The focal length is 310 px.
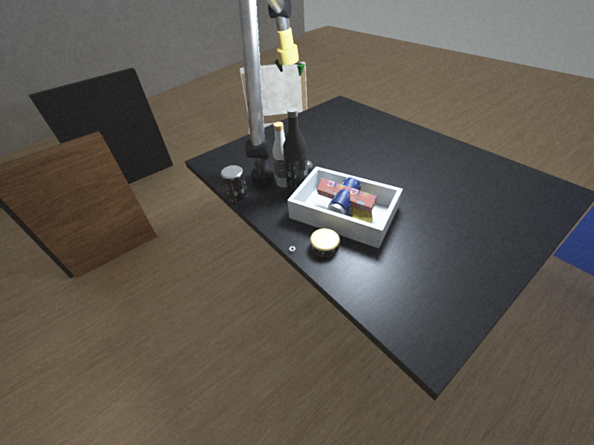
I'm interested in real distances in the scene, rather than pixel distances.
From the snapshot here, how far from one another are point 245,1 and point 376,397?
1520mm

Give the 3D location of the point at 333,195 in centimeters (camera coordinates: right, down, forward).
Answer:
(11.3, -8.4, 94.6)

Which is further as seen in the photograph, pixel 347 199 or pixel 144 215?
pixel 144 215

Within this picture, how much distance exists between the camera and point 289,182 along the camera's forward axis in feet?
3.408

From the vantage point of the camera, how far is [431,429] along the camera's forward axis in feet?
4.033

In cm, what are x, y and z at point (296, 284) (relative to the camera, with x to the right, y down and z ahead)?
(-0.2, 35.7, 176.3)

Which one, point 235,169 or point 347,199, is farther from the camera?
point 235,169

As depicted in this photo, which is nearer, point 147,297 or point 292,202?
point 292,202

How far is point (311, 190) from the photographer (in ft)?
3.504

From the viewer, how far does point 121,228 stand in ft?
6.241

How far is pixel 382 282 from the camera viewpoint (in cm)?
80.4

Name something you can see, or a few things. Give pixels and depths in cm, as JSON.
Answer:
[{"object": "jar", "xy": [344, 196], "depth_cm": 92.2}, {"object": "can", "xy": [234, 183], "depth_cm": 101.4}, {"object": "bottle", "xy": [279, 155], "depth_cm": 102.9}]

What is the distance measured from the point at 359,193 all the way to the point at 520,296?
1305mm

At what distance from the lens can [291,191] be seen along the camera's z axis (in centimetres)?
106.3

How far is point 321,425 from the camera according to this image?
4.141ft

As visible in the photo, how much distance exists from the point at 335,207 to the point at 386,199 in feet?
0.677

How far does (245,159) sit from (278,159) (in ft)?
0.926

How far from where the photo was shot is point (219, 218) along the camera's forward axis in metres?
2.206
